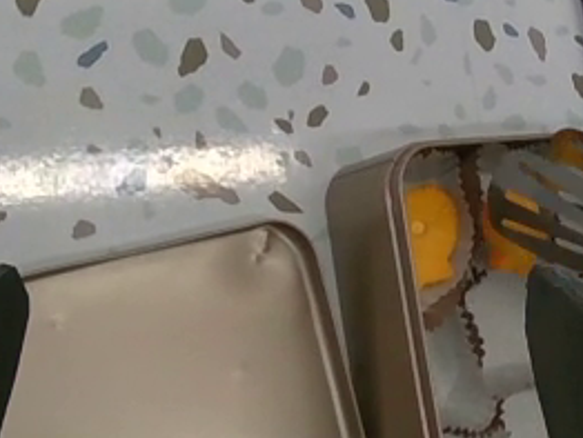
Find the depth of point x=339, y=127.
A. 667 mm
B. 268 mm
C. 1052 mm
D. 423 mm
D.
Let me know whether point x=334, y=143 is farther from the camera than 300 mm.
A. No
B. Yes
B.
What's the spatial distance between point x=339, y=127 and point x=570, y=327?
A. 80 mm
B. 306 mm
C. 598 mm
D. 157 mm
B.
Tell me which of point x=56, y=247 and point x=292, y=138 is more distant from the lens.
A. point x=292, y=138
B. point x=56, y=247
A.
